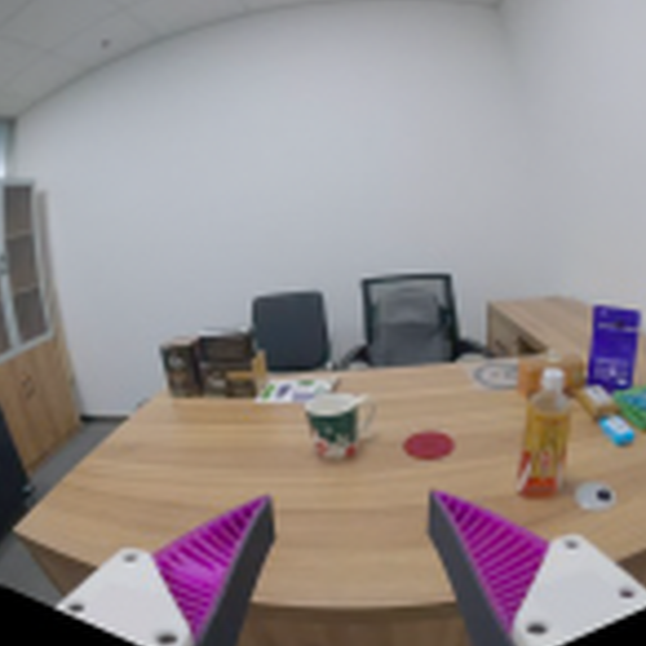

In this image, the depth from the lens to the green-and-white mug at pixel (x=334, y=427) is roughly 61 centimeters.
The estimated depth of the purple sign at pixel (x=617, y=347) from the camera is 67 centimeters.
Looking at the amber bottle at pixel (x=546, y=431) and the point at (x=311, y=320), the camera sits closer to the amber bottle at pixel (x=546, y=431).
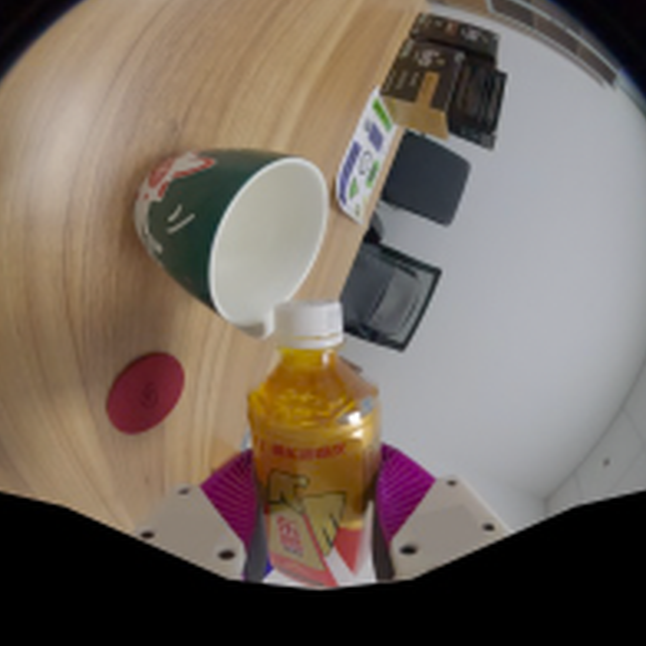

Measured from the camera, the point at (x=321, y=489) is 9 centimeters away.
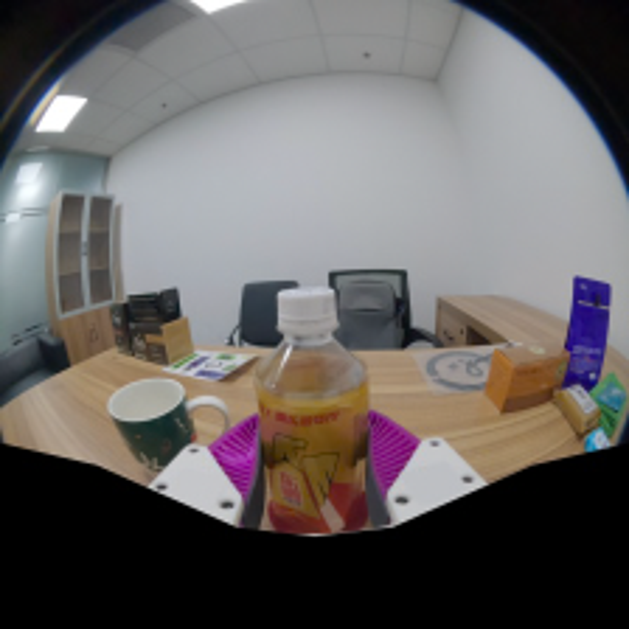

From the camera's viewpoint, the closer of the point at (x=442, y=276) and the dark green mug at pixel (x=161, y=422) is the dark green mug at pixel (x=161, y=422).
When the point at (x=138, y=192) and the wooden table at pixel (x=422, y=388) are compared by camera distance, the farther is the point at (x=138, y=192).
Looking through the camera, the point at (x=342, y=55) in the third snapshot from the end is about 175 centimeters away.
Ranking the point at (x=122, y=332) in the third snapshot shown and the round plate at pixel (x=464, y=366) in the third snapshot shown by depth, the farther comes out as the point at (x=122, y=332) in the third snapshot shown.
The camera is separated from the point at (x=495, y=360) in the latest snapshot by 28 centimeters.
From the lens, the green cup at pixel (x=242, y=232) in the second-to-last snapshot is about 17 centimeters away.
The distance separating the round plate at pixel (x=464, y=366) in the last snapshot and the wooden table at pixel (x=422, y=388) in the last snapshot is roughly 12 centimeters.
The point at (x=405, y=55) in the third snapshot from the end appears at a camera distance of 171 centimeters.
